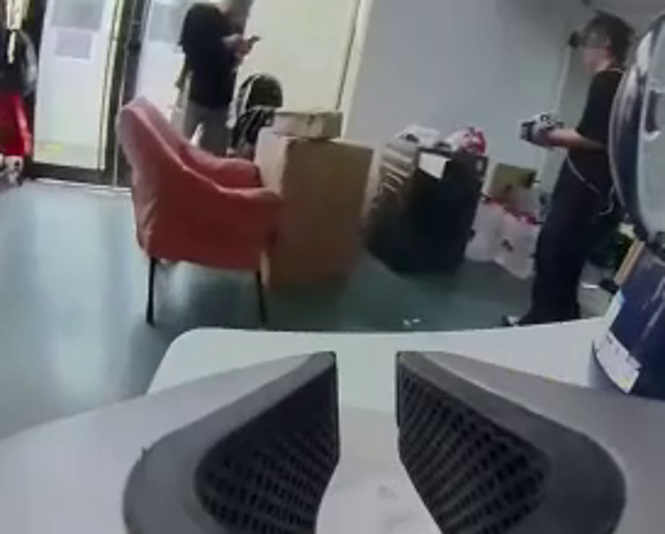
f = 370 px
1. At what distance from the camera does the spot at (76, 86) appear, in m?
2.20
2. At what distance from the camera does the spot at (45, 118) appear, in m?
2.24
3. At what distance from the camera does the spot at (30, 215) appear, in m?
1.94
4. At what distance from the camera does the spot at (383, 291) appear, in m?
2.15
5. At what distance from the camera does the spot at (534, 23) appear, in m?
2.65
